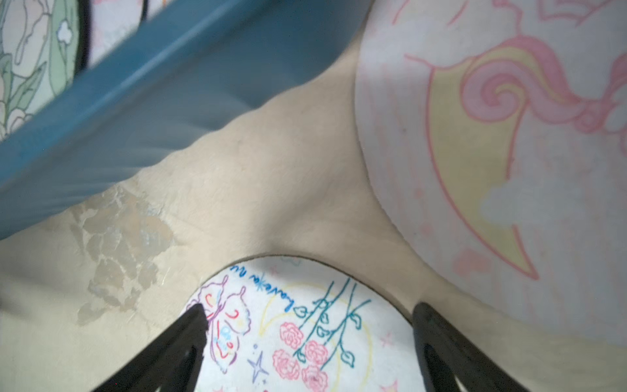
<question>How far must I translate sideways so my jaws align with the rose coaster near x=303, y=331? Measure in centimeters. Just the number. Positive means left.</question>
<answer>0.4</answer>
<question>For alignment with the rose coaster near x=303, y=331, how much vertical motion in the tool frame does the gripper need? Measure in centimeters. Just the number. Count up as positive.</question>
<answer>-2.1</answer>
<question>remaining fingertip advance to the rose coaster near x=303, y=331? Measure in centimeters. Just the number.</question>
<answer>0.9</answer>
